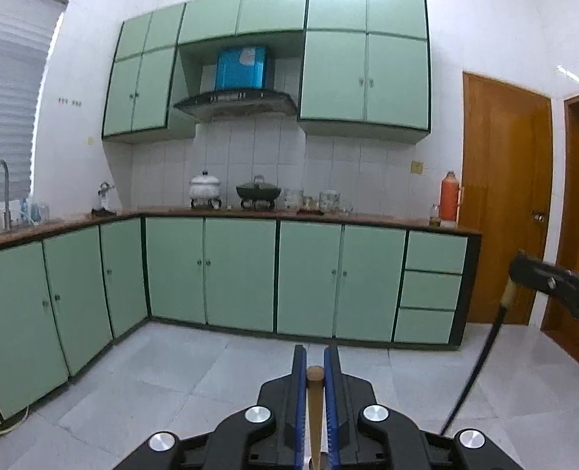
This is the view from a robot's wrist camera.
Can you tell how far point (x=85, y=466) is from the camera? 2.3 ft
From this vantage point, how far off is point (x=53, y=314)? 3.7 ft
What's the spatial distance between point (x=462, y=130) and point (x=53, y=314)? 9.2 ft
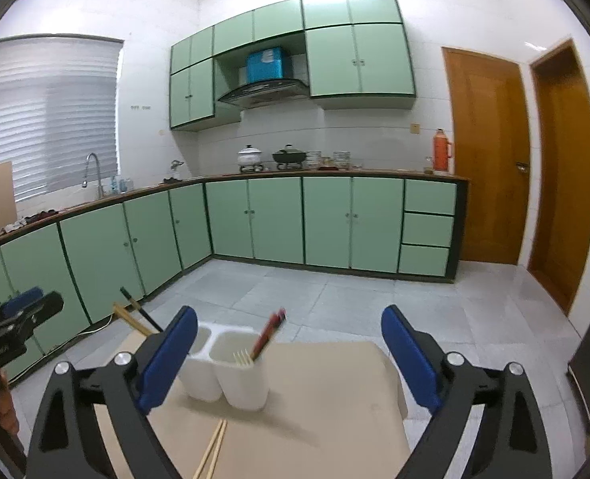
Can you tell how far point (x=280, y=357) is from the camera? 1.4 ft
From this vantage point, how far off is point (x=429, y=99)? 5.4 ft
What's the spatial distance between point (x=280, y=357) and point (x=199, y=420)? 0.7 ft
